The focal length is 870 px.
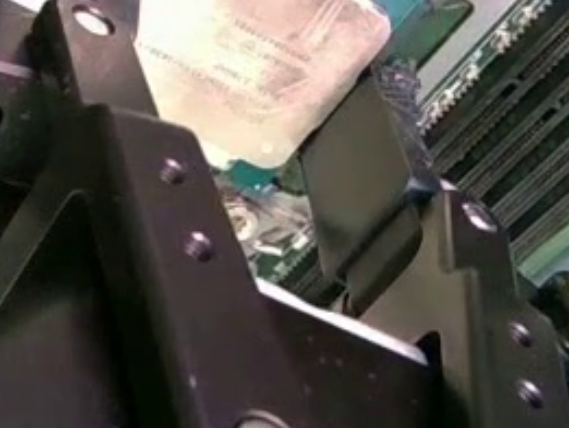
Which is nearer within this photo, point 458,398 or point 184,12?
point 458,398

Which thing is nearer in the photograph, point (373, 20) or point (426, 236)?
point (426, 236)

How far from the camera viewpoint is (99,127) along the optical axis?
8.6cm

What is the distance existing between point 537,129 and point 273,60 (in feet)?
0.186

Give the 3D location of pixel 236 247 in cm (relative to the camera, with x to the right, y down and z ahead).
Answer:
(-0.5, 0.3, 8.2)

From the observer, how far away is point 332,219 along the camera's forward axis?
0.146 m

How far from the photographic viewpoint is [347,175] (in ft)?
0.480

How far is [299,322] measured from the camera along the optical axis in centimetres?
9.0

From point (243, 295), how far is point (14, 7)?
5.7 cm

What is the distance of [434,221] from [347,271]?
21mm

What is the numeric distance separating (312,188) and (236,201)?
0.082 ft

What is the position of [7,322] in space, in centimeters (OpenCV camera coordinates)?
(-2.2, 0.9, 6.9)

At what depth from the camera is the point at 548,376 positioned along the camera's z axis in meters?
0.097

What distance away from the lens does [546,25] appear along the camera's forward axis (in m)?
0.159

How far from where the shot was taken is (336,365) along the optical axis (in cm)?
8.8

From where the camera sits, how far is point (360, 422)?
84 mm

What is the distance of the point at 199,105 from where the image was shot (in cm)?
15.1

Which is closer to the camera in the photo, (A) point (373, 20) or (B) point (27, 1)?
(B) point (27, 1)

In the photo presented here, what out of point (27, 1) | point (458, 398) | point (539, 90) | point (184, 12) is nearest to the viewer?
point (458, 398)

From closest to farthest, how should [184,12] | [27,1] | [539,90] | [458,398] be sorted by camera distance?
[458,398] < [27,1] < [184,12] < [539,90]

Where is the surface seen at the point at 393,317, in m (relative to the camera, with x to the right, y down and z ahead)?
(0.014, 0.013, 0.116)

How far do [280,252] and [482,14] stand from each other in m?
0.066
